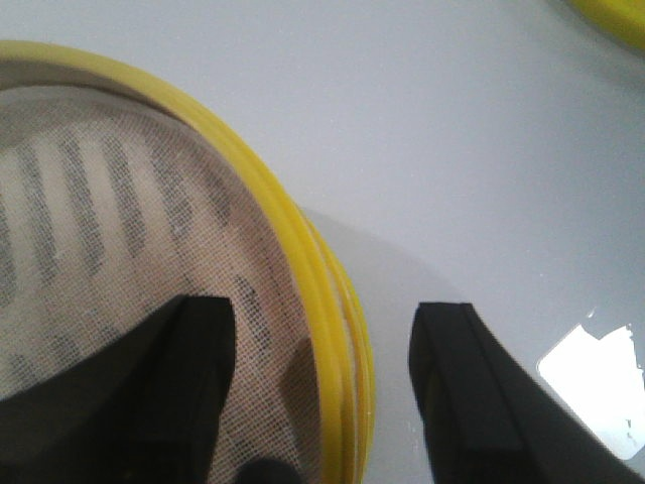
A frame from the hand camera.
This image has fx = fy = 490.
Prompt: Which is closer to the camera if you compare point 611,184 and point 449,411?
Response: Point 449,411.

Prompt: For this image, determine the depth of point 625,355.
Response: 226 mm.

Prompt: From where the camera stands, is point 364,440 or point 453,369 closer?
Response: Point 453,369.

